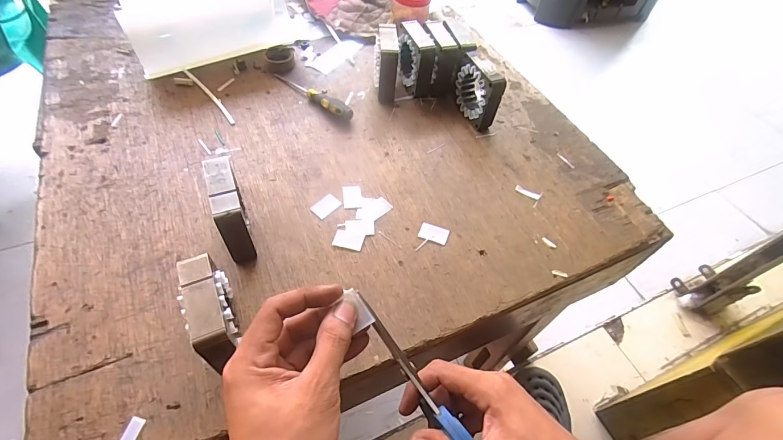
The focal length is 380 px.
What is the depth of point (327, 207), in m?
0.42
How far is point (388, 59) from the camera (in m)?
0.51
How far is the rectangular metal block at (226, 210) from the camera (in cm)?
36.3
